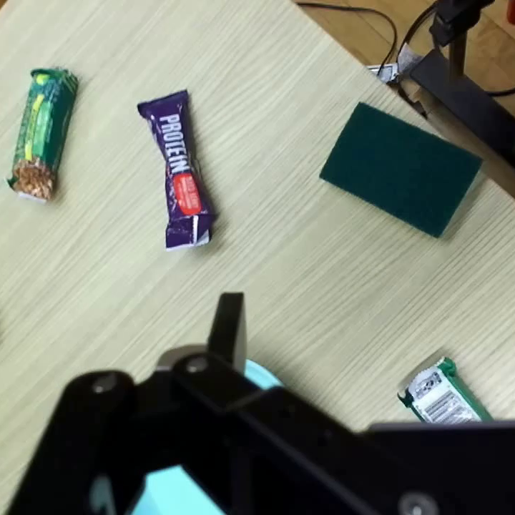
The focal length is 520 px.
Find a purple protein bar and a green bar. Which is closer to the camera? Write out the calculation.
Purple protein bar: pixel (179, 172), depth ≈ 45.3 cm
Green bar: pixel (43, 132), depth ≈ 50.8 cm
Compare the depths: 45.3 < 50.8
Closer to the camera: purple protein bar
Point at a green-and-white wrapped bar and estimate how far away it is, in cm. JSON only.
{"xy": [444, 395], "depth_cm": 38.1}
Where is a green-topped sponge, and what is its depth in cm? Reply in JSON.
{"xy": [401, 169], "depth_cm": 40.7}
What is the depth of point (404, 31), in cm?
116.7
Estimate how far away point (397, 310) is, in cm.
41.9
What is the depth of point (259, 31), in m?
0.47
